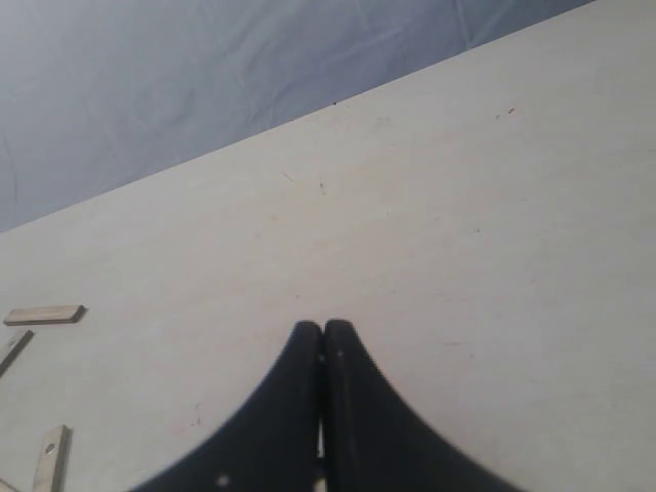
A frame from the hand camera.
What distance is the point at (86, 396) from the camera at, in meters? 0.407 meters
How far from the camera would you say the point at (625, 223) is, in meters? 0.331 meters
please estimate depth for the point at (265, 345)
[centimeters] 37.2 centimeters
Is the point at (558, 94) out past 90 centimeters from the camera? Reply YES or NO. NO
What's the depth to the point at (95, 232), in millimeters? 653 millimeters
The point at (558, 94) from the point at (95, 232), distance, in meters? 0.558 meters
